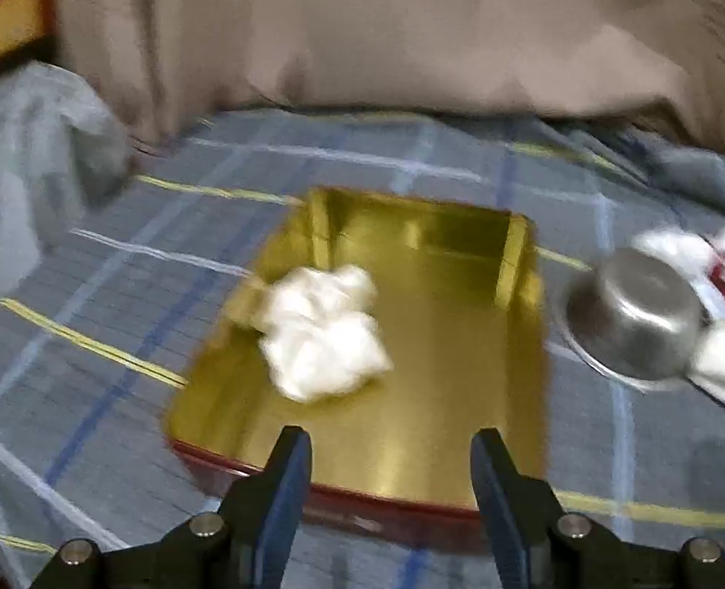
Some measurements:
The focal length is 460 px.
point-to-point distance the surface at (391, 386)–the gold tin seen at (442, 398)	3 centimetres
